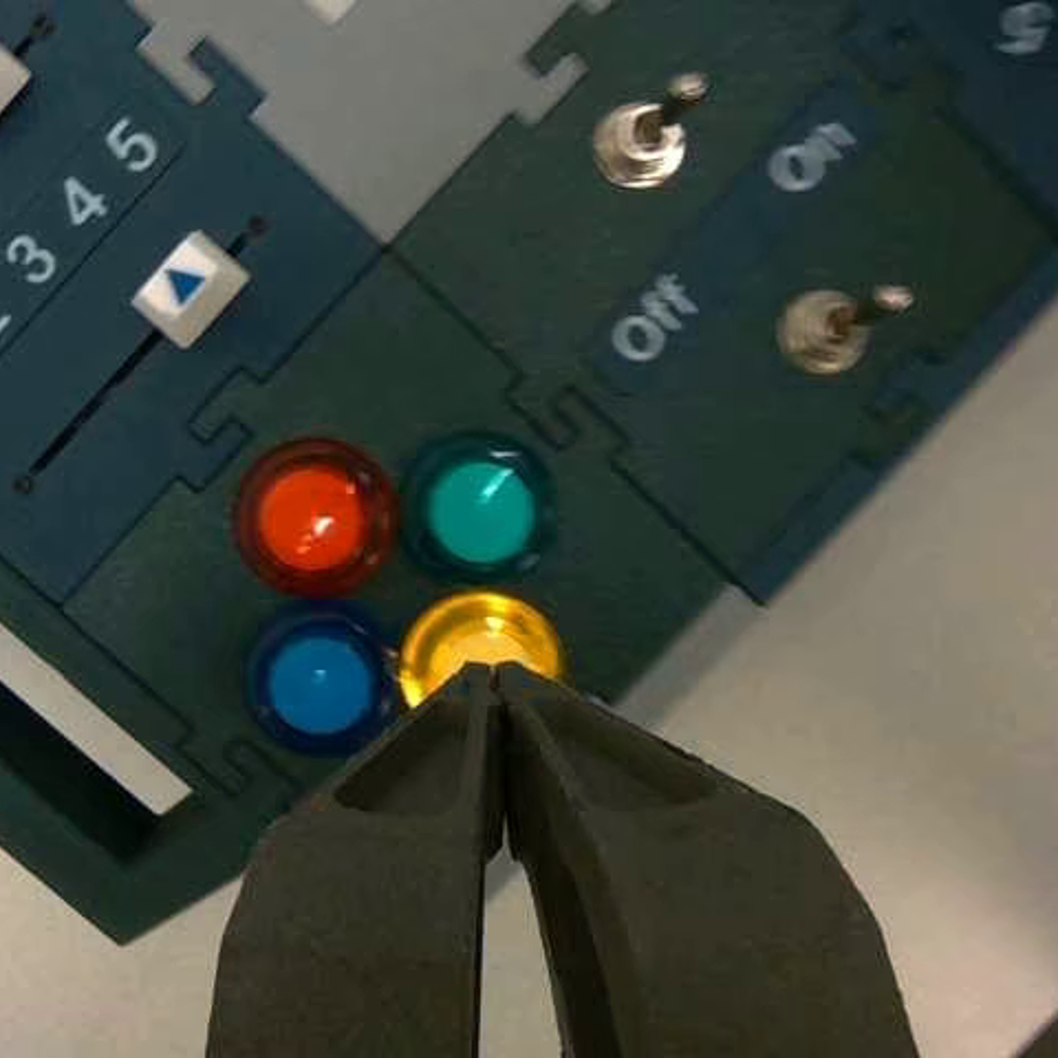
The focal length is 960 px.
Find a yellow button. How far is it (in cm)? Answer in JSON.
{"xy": [481, 635], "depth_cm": 19.5}
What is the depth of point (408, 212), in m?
0.19
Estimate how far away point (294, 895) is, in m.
0.07
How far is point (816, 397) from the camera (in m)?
0.20
